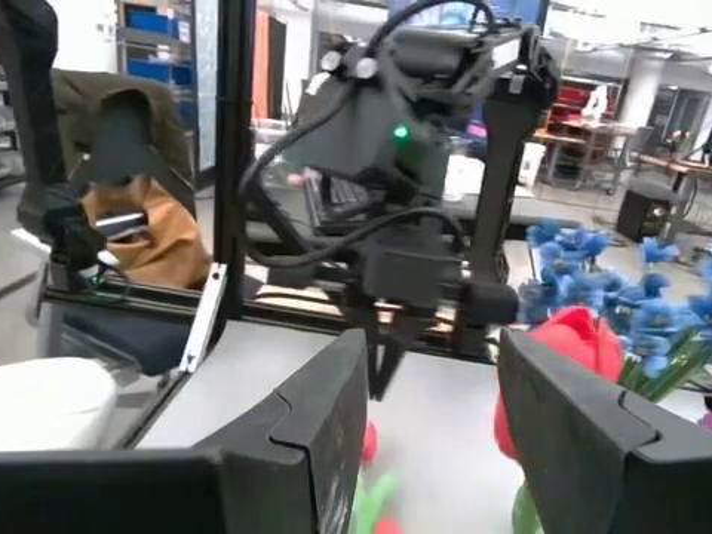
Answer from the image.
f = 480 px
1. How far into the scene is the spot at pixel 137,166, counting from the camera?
It's roughly 141.5 cm from the lens.
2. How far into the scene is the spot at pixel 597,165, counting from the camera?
It's roughly 485.7 cm from the lens.
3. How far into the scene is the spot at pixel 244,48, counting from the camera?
It's roughly 59.2 cm from the lens.
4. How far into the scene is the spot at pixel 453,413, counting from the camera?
It's roughly 59.9 cm from the lens.
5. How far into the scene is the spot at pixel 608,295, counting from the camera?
It's roughly 30.5 cm from the lens.
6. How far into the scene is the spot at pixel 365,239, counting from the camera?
It's roughly 33.1 cm from the lens.
